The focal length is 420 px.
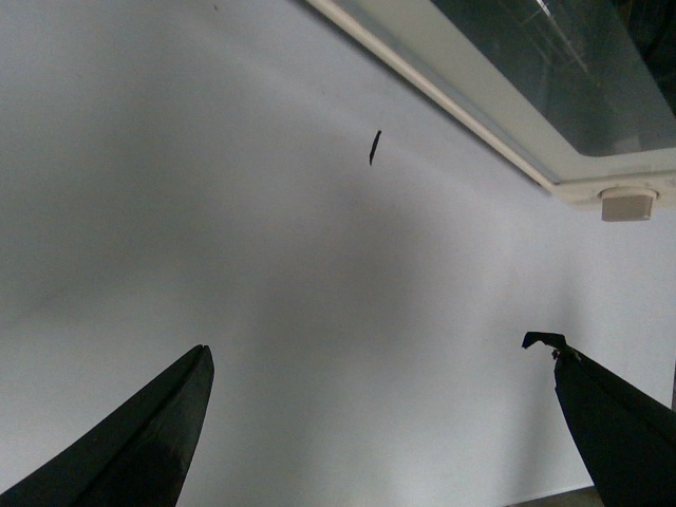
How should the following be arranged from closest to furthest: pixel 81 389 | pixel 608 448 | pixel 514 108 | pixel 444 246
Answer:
pixel 608 448
pixel 81 389
pixel 514 108
pixel 444 246

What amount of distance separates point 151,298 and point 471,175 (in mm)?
226

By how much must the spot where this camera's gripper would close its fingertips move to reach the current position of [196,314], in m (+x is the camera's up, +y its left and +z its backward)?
(-0.001, 0.068, -0.074)

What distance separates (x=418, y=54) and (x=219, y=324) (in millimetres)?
160

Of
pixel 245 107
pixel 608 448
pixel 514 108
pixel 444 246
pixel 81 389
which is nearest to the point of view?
pixel 608 448

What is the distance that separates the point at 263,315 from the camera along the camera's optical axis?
0.20 metres

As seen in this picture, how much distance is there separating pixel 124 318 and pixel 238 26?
0.13 m

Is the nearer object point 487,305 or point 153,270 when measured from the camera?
point 153,270

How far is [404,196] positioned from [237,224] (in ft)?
0.36

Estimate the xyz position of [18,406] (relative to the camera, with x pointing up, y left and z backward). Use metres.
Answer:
(-0.049, 0.107, -0.140)

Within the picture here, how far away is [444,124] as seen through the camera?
0.28 meters

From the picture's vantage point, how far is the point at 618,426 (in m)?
0.08

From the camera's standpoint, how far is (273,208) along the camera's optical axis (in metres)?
0.20

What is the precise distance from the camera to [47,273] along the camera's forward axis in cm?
14.4

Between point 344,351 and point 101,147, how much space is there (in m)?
0.15

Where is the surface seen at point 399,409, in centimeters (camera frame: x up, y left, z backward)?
(-9.1, -3.8, -25.7)

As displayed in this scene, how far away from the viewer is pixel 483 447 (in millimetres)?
315

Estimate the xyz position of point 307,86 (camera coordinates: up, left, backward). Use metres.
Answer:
(0.086, 0.015, -0.208)

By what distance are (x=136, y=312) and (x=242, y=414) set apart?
0.219 ft

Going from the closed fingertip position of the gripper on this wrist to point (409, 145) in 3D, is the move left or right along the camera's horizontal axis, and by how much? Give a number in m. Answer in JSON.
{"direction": "right", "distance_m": 0.034}

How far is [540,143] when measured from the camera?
0.26 metres

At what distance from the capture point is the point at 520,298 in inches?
13.52

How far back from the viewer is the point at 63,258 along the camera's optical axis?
147 millimetres

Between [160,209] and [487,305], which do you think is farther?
[487,305]

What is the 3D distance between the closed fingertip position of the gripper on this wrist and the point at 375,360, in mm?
146

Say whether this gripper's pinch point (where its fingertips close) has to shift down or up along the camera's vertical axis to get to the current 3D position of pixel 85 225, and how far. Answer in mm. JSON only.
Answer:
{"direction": "up", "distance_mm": 34}

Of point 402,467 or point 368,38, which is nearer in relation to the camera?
point 368,38
